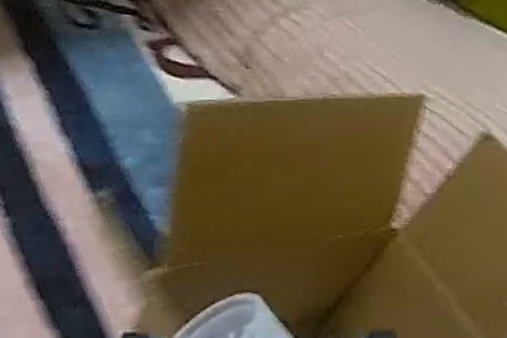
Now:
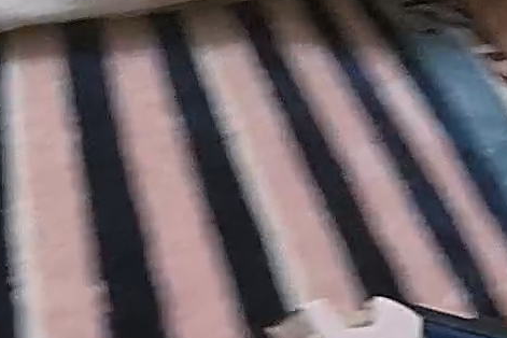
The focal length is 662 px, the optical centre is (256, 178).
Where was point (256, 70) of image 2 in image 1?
out of view
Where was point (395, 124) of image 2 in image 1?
[13, 145]
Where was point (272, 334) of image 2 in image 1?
out of view
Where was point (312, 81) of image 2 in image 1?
out of view
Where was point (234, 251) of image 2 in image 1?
out of view
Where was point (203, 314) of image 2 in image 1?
out of view
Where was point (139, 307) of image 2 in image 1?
out of view
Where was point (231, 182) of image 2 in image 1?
out of view
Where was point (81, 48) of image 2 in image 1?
out of view
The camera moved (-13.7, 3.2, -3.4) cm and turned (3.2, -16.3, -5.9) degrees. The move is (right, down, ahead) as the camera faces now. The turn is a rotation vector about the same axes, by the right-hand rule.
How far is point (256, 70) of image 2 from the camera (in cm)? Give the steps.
In image 1: out of view, so can't triangulate
Estimated depth ≈ 47.5 cm
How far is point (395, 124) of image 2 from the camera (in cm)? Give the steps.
In image 1: (13, 145)
Lens distortion: too large to triangulate
Estimated depth ≈ 47.5 cm
